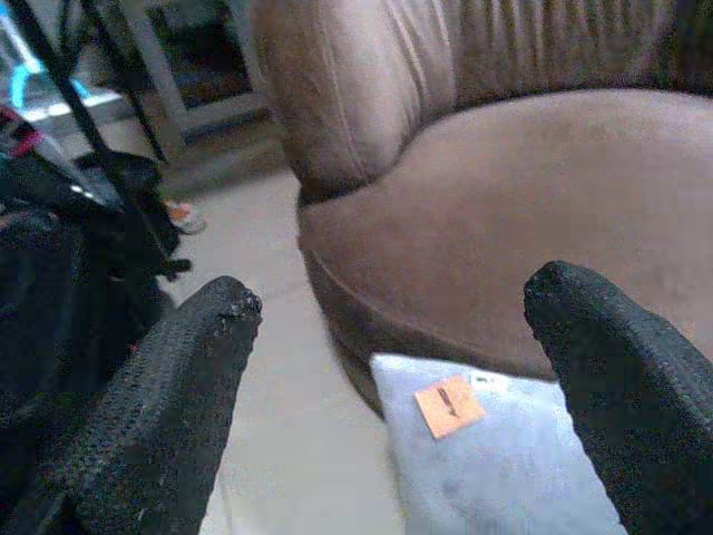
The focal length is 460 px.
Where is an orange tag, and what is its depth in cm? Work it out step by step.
Location: (449, 406)
Edge pixels: (424, 417), (473, 393)
Size in pixels = sqrt((473 - 424)^2 + (417 - 393)^2) = 55 px
True size: about 5.0 cm
Depth = focal length * true size / size in pixels = 460 * 5.0 / 55 = 41.8 cm
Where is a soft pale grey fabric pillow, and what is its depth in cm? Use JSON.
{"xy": [514, 473], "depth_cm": 37.8}
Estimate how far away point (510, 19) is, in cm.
70.3
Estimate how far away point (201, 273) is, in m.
1.149
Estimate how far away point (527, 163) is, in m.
0.581
